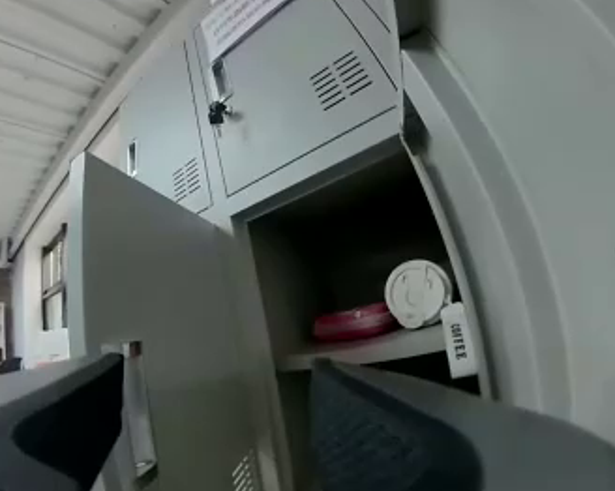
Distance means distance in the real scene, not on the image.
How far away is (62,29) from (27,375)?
2.016 metres

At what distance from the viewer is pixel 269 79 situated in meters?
0.384

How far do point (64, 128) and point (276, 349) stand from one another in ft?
8.169

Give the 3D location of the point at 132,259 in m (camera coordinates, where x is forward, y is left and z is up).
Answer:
(0.198, 0.139, -0.014)

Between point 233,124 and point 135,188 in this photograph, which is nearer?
point 135,188

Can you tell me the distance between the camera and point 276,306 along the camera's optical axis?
430mm

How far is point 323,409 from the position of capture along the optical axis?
9.1 centimetres

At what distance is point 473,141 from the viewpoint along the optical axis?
0.496 ft

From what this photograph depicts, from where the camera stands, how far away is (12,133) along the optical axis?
4.405 feet

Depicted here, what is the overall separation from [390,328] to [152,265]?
1.120 feet

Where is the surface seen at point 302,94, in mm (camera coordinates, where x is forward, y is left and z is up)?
(358, -2, 202)

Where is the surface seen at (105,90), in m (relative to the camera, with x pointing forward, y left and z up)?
(1.405, 1.302, 1.060)

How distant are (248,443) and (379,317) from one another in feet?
0.811

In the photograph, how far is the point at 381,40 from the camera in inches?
12.28

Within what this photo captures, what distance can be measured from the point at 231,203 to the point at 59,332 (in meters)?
1.821

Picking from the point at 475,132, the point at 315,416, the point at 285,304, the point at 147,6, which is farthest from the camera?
the point at 147,6

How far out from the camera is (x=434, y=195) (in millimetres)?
282

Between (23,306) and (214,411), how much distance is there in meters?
4.137

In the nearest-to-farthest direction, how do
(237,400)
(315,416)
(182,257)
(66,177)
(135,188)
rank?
(315,416) < (135,188) < (182,257) < (237,400) < (66,177)

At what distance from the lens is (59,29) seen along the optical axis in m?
0.923

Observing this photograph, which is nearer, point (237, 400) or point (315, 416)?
point (315, 416)

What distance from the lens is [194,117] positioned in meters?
0.455

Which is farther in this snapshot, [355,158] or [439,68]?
[355,158]
